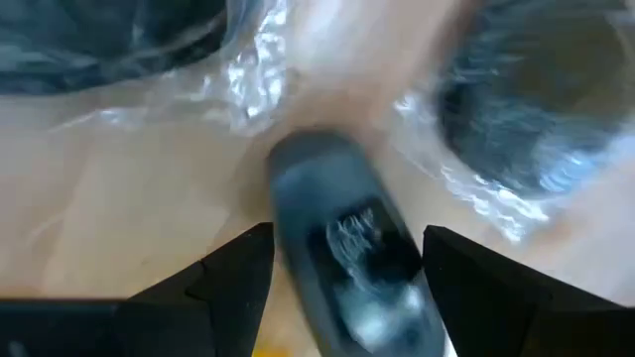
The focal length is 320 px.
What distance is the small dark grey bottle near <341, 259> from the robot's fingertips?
1.7 cm
